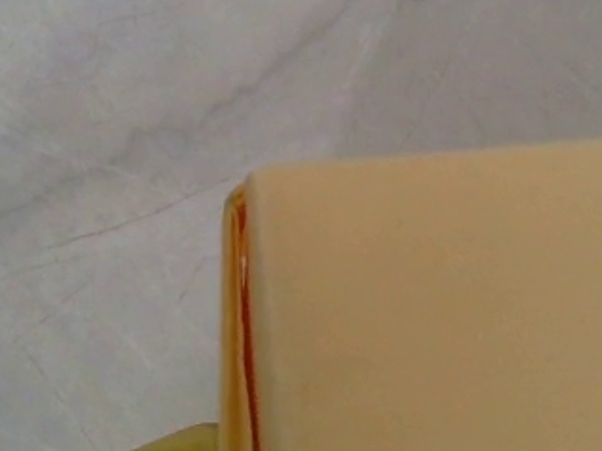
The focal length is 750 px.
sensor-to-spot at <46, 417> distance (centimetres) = 15.1
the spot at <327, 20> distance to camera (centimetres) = 17.5
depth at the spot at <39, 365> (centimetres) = 15.3
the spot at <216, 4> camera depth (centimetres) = 17.3
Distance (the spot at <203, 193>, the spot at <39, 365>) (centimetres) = 5.0
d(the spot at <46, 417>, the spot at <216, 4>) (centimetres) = 9.9
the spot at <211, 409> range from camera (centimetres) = 15.5
